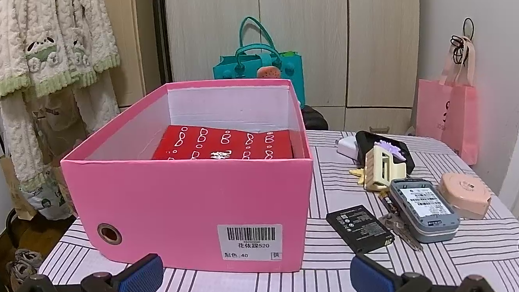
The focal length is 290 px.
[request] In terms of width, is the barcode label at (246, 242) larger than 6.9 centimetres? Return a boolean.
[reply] False
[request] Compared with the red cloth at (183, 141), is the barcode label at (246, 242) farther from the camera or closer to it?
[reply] Closer
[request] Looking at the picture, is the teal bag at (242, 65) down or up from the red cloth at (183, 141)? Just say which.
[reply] Up
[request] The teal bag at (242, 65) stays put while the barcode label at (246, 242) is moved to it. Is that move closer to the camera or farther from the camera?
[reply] Farther
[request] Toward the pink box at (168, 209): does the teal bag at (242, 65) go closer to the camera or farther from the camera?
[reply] Closer
